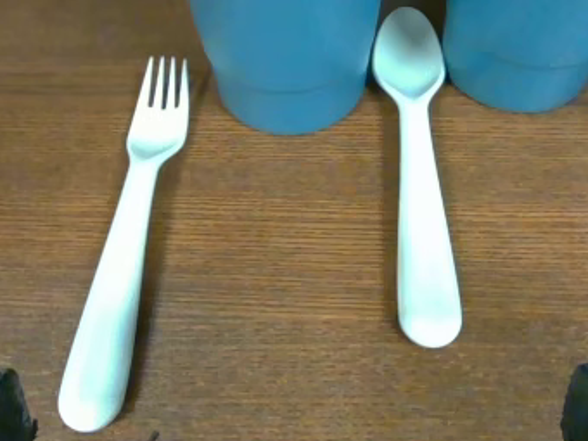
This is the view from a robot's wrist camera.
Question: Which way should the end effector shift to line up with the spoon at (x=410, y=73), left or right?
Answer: Right

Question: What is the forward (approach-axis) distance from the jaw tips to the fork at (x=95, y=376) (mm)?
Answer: 71 mm

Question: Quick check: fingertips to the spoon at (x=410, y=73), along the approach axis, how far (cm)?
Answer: 18.3 cm

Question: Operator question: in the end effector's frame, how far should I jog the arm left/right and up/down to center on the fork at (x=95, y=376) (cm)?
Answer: Left: 6.8 cm; down: 6.4 cm

